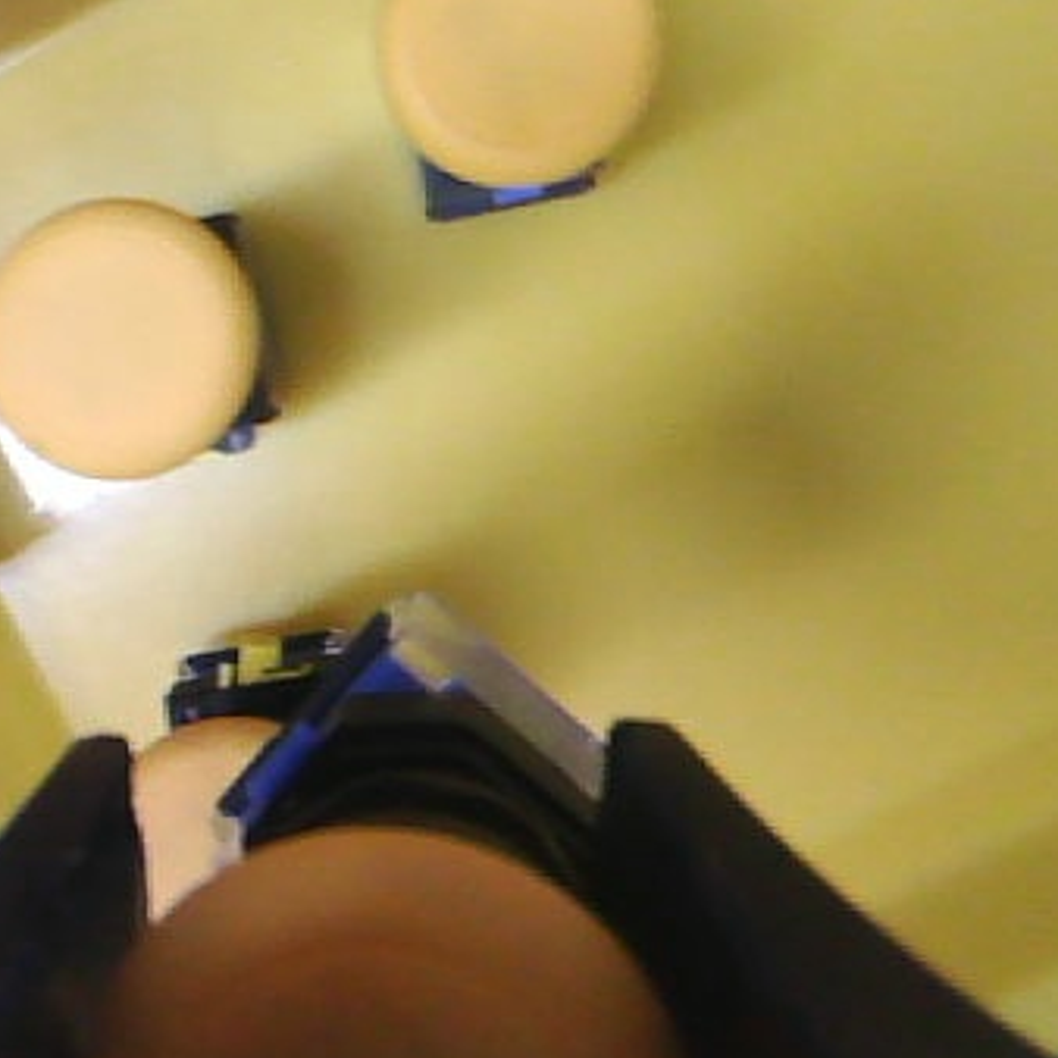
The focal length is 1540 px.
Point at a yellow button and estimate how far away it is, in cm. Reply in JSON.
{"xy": [518, 20], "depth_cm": 20.7}
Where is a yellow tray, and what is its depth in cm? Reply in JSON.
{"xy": [909, 442], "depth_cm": 28.3}
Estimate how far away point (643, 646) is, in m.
0.286
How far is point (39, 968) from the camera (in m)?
0.082
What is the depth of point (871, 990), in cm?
7.8
